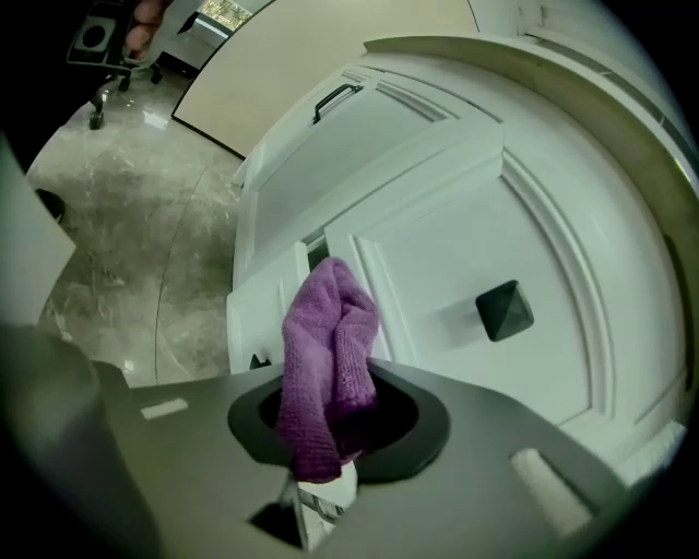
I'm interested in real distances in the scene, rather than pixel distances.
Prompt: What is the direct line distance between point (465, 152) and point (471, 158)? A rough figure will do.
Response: ~1 centimeter.

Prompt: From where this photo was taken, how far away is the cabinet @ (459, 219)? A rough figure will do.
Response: ~11 centimeters.

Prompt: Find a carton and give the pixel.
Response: No carton visible.

